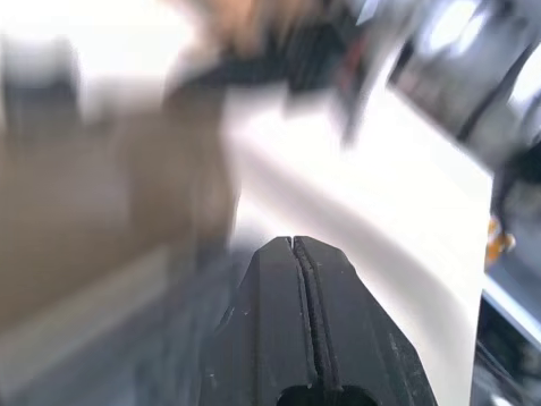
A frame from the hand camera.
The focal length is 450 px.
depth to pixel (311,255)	8.0 cm.
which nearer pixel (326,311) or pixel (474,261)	Pixel (326,311).
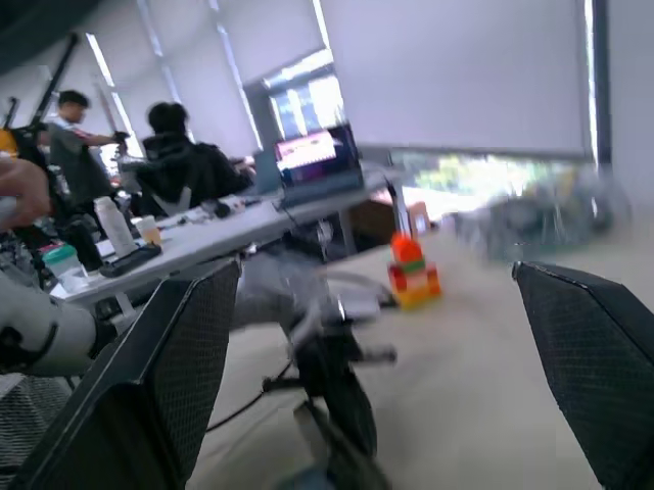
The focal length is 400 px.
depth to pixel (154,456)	6.3 cm.
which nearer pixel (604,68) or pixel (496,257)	Pixel (496,257).
